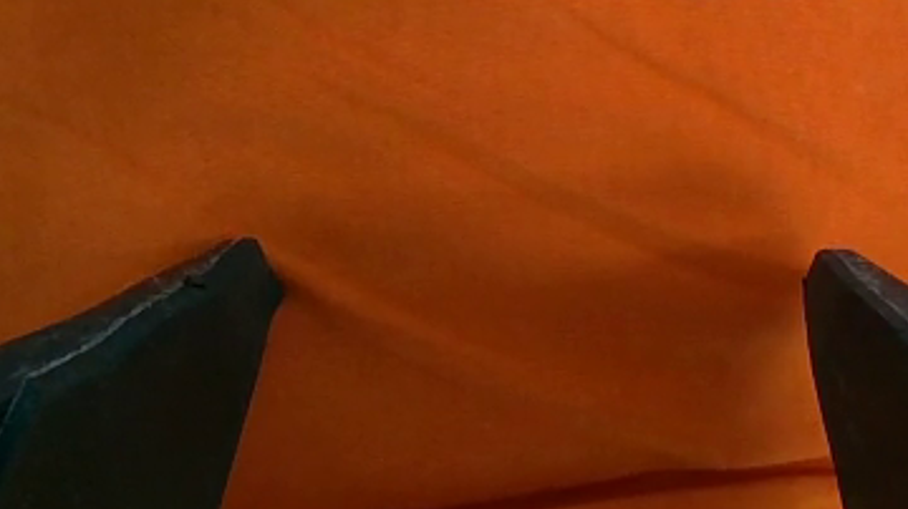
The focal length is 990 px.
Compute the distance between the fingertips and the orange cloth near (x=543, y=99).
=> That's about 2.7 cm.
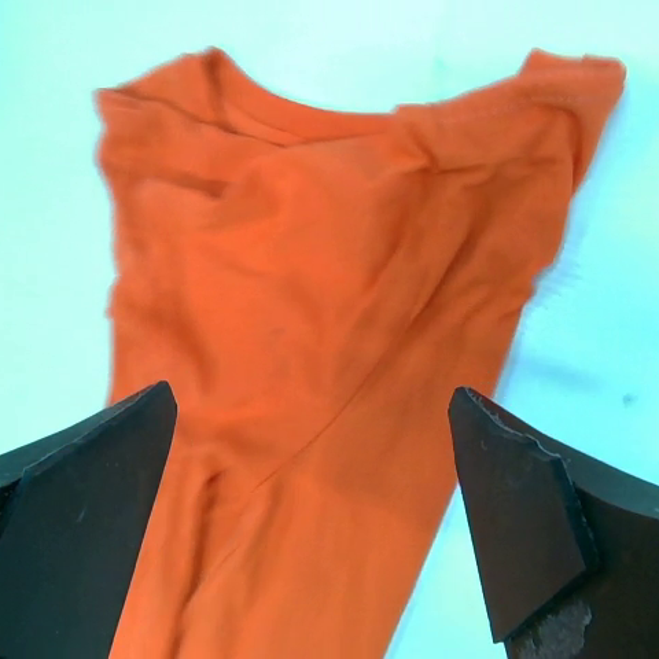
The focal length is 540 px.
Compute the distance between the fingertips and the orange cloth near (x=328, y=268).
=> That's about 12.8 cm.
